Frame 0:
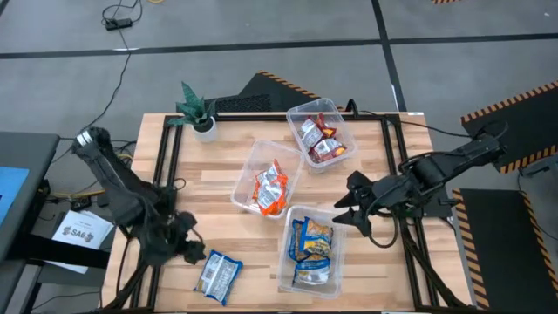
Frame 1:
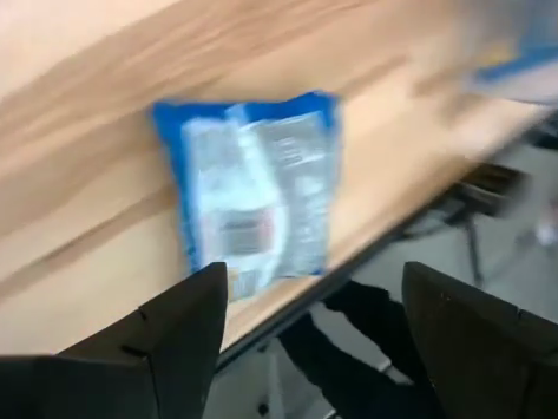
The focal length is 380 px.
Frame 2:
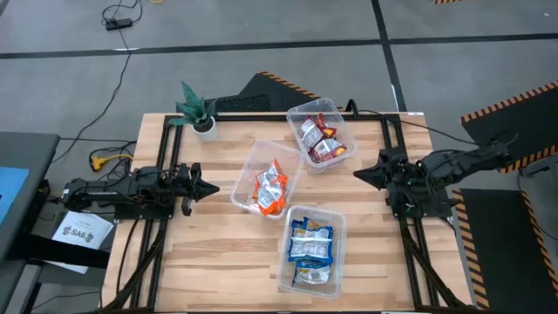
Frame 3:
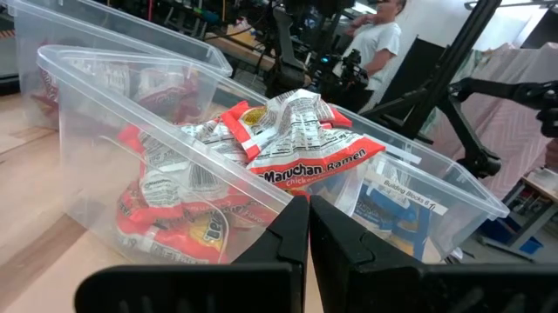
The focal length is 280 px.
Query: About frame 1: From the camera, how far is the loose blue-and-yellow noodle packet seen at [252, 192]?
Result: It's 24.9 cm away.
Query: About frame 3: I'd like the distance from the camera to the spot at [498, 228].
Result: I'd say 296.2 cm.
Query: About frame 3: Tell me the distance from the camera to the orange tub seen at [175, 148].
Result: About 18.2 cm from the camera.
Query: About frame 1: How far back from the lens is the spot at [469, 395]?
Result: It's about 7.5 cm away.
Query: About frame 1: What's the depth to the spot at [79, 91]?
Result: That's 21.0 cm.
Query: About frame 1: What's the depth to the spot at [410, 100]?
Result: It's about 36.1 cm away.
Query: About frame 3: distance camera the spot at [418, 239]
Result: Around 36.9 cm.
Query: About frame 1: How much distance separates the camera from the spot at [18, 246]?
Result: 21.9 cm.
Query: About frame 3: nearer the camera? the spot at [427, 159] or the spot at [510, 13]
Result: The nearer one is the spot at [427, 159].
